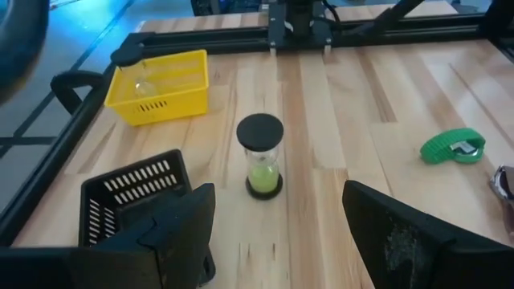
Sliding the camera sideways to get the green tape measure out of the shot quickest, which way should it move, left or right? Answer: left
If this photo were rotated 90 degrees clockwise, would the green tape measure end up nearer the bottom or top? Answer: bottom
